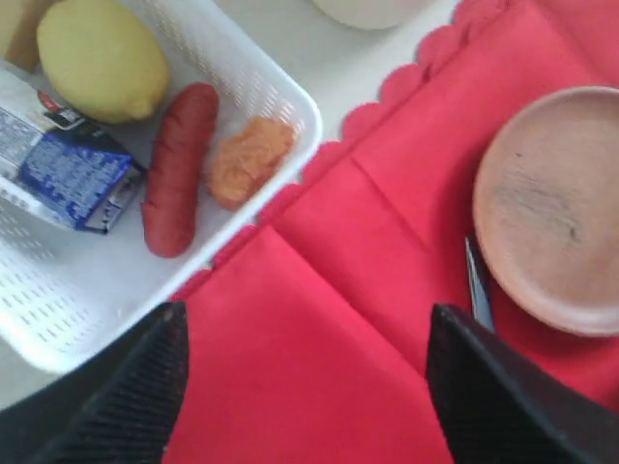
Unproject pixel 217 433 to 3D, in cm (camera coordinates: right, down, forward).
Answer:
(-4.9, 12.0, 25.9)

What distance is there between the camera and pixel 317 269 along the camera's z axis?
27.1cm

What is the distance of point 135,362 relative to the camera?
0.087 m

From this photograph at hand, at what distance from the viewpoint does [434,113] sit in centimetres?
28.7

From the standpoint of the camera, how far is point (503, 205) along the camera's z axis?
0.924 feet

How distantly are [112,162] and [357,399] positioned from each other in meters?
0.182

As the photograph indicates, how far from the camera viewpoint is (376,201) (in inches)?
10.94

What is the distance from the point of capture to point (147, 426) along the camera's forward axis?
3.66 inches

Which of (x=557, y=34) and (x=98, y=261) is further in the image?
(x=557, y=34)

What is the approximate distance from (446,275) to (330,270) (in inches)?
2.73

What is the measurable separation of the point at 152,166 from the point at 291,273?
3.70 inches

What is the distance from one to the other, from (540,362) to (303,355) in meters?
0.140

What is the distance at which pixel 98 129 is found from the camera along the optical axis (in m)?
0.233

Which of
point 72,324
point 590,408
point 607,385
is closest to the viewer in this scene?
point 590,408

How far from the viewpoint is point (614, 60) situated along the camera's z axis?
0.303m

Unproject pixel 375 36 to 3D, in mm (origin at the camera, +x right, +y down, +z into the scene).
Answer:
(41, -107, 293)

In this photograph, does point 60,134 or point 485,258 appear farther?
point 485,258
